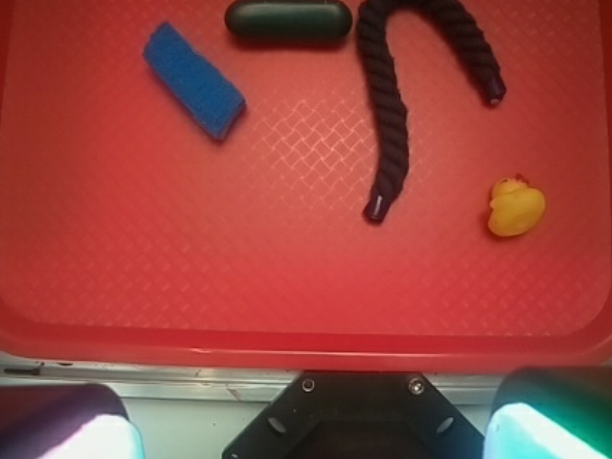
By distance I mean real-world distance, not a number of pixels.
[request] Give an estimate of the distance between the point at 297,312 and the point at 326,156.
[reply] Roughly 3.7 inches
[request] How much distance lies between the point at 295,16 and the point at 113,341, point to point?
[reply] Roughly 8.5 inches
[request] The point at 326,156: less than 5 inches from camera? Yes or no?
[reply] No
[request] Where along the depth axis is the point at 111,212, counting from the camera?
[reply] Roughly 11.0 inches
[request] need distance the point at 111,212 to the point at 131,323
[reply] Roughly 2.6 inches
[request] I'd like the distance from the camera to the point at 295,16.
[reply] Roughly 10.9 inches
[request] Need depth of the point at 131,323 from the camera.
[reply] Roughly 10.8 inches
